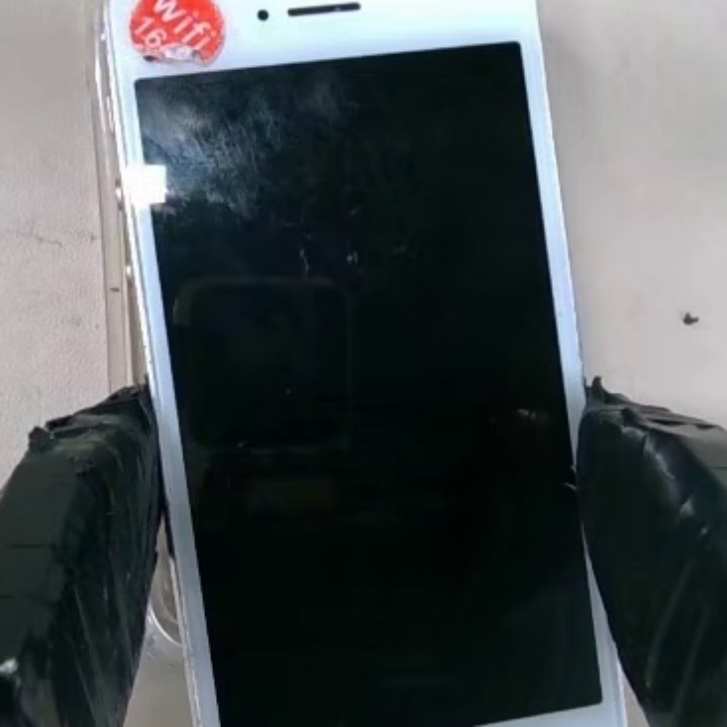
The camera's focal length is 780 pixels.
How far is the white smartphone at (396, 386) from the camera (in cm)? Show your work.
Real size ≈ 5.3 cm
Edge pixels: (157, 418), (580, 362)
Size in pixels = √((580 - 157)² + (418 - 362)²) = 427 px
Distance from the camera = focal length · real size / size in pixels = 780 · 5.3 / 427 = 9.7 cm
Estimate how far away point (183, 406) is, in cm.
9.6
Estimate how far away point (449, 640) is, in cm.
9.5
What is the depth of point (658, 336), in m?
0.116
